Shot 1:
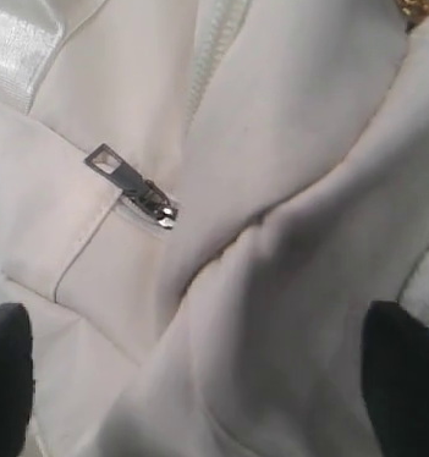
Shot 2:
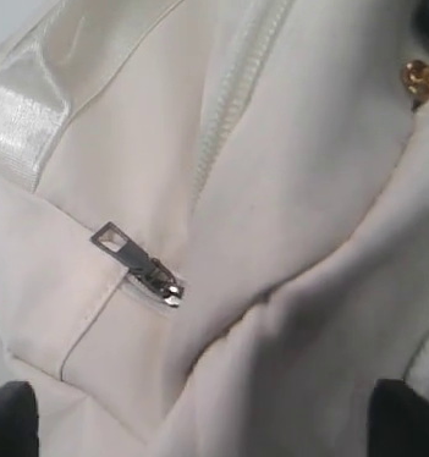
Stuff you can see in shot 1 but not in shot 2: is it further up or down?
down
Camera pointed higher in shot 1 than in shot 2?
no
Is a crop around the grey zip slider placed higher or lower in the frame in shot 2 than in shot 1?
lower
